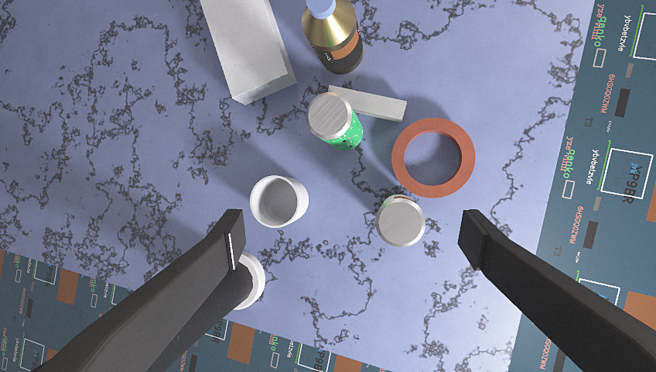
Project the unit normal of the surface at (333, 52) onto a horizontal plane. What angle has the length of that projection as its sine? 90°
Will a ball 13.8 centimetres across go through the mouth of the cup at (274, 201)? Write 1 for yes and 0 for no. 0
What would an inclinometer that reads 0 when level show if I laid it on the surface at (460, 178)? 1°
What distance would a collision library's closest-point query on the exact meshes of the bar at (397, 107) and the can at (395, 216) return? 10.3 centimetres
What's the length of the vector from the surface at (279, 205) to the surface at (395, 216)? 22.1 centimetres
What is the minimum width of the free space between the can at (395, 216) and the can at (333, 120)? 8.8 centimetres
